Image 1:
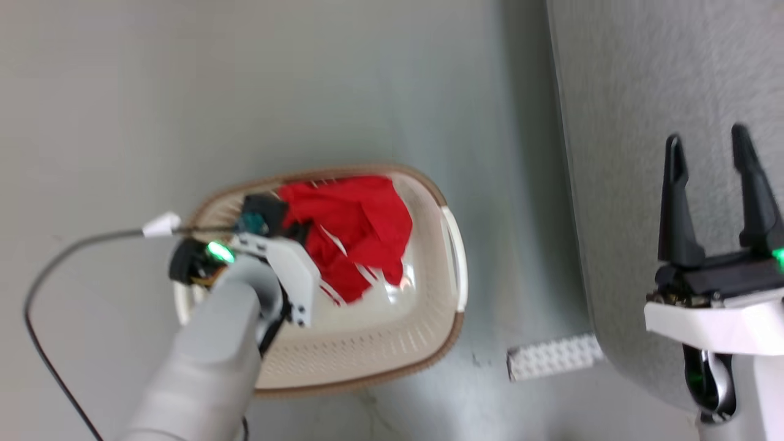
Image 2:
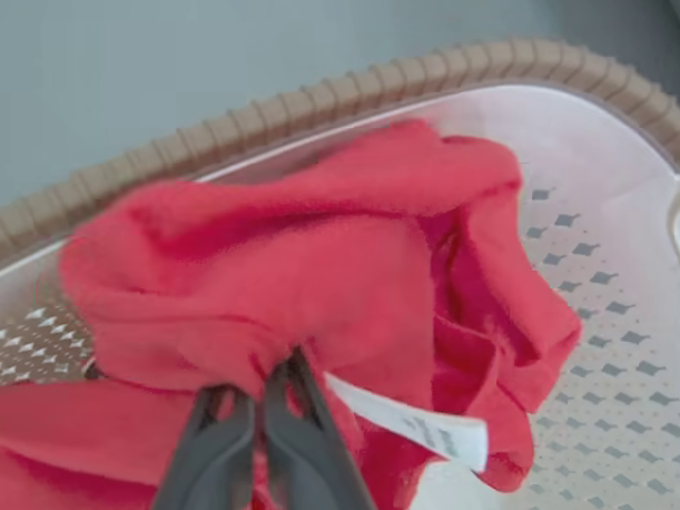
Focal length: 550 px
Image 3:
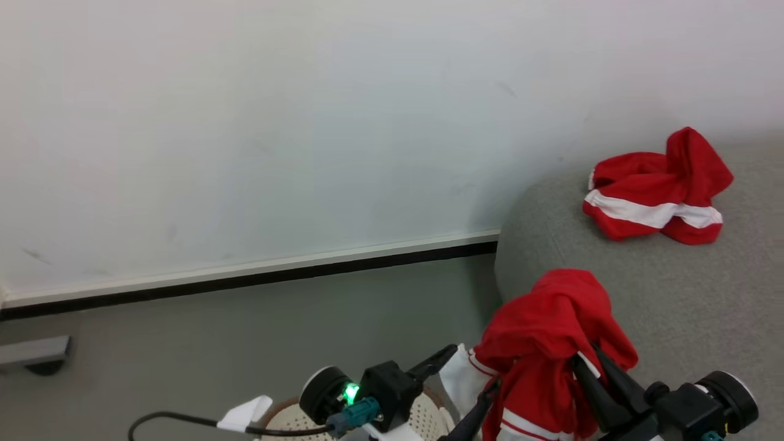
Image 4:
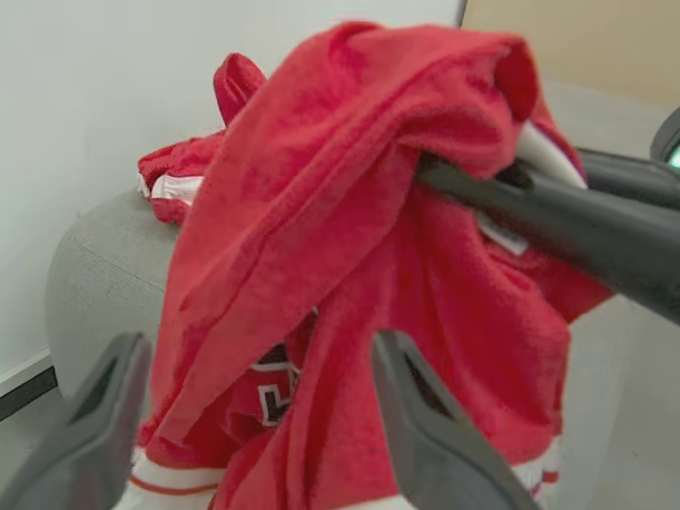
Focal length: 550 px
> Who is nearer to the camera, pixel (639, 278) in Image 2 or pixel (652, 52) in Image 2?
Pixel (639, 278) in Image 2 is the nearer one.
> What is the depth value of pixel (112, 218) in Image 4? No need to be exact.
Estimated at 22 in.
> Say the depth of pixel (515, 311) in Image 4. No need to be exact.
Looks like 6 in.
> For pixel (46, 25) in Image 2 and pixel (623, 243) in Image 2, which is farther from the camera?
Pixel (46, 25) in Image 2 sits farther back.
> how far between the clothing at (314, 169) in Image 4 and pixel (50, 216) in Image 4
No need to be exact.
Best guess: 26 in.
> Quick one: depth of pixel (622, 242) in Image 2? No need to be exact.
I'd say 8 in.
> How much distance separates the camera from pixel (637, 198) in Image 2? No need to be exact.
That's 7 in.
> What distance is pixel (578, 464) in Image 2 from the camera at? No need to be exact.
9 in, roughly.
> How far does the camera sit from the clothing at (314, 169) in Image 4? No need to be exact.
The camera is 5 in from the clothing at (314, 169) in Image 4.
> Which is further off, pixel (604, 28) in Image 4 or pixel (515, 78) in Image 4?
Pixel (604, 28) in Image 4, I'd say.
